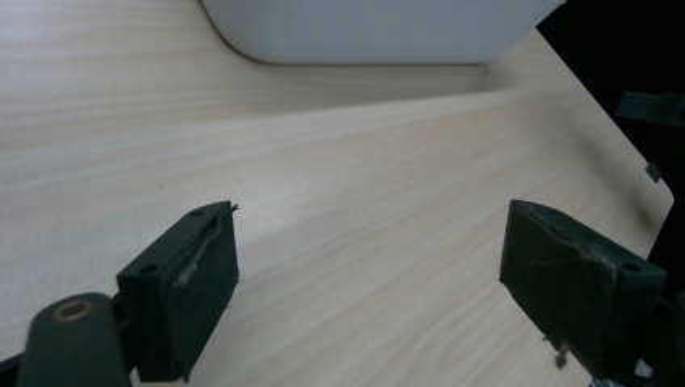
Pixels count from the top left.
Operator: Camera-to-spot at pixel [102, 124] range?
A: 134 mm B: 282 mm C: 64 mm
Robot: A
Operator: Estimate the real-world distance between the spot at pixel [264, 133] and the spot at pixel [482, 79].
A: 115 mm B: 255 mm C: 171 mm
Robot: B
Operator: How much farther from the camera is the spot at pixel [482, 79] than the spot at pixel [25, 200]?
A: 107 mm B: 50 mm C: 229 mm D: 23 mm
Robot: C
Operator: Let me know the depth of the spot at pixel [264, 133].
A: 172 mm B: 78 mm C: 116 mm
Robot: A
